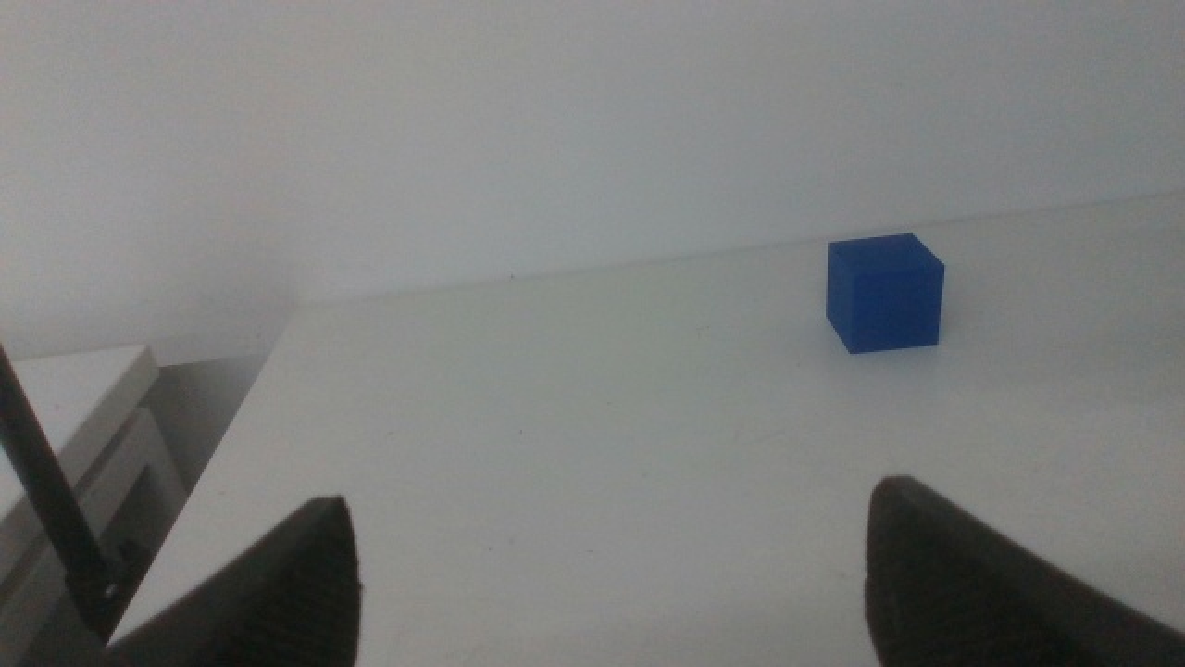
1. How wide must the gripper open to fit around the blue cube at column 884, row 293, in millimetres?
Around 66 millimetres
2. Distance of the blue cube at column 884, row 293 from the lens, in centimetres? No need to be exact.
Around 48 centimetres
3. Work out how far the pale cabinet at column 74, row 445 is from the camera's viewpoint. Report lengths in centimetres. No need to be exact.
Around 53 centimetres
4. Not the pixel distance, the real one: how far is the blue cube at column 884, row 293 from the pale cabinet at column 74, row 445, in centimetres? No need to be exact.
Around 50 centimetres
